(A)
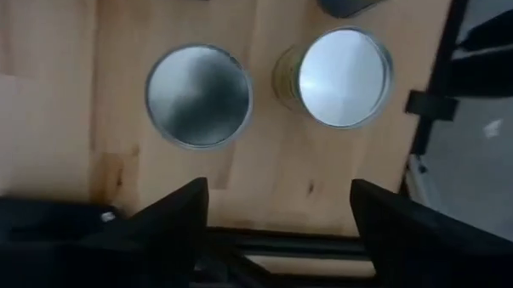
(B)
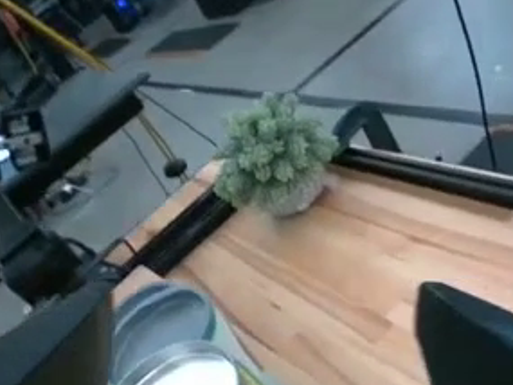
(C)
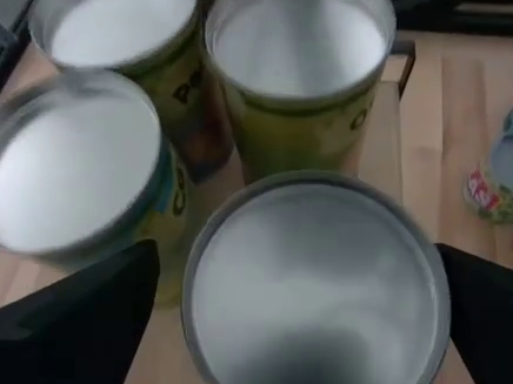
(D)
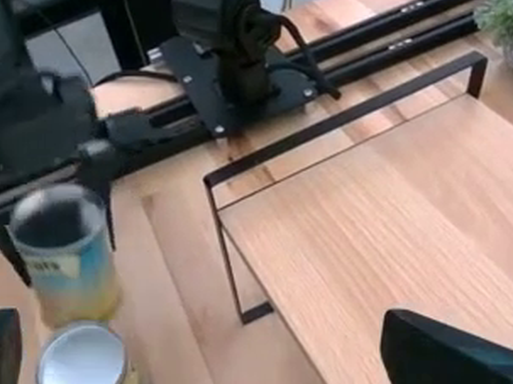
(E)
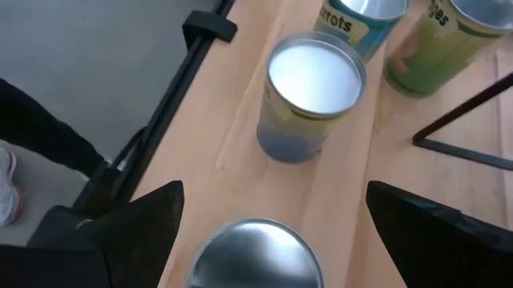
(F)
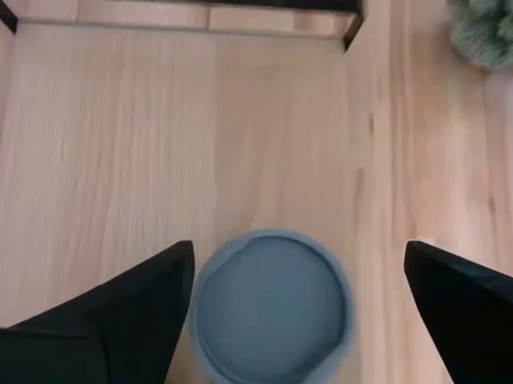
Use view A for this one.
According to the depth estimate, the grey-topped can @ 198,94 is 17.4 centimeters from the camera.
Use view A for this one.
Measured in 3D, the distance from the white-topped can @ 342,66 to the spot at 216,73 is 8.5 centimeters.
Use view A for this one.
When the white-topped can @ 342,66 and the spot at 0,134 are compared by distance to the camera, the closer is the white-topped can @ 342,66.
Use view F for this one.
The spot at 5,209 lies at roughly 18.6 centimeters from the camera.
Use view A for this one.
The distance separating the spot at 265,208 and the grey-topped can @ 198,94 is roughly 17.2 centimeters.
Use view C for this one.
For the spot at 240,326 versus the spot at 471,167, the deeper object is the spot at 471,167.
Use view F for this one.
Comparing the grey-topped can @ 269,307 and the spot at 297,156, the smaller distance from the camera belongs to the grey-topped can @ 269,307.
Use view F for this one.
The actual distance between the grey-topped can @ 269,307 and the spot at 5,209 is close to 15.0 centimeters.
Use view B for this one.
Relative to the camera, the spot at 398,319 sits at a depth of 51.9 centimeters.
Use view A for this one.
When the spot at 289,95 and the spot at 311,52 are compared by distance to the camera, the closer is the spot at 311,52.
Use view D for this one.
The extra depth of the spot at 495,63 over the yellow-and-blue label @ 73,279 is 27.9 centimeters.
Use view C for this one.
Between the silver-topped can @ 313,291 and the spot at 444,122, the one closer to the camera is the silver-topped can @ 313,291.
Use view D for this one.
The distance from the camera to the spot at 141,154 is 61.1 centimeters.
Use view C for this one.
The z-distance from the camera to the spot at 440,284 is 9.0 centimeters.
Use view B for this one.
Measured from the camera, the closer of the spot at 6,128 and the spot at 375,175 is the spot at 6,128.
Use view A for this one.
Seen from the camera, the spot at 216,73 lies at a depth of 17.3 centimeters.
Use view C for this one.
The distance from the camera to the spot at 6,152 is 12.5 centimeters.
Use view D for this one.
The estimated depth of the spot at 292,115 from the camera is 64.1 centimeters.
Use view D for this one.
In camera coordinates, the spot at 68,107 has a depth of 33.8 centimeters.
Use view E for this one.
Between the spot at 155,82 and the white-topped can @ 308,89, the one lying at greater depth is the spot at 155,82.
